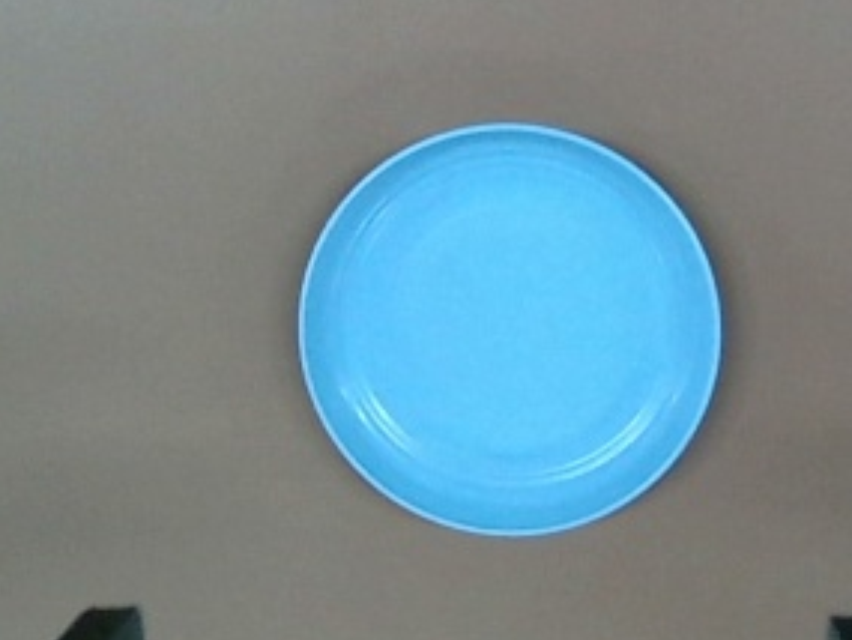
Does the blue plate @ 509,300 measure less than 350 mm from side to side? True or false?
true
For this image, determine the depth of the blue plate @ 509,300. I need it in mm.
Around 564 mm.
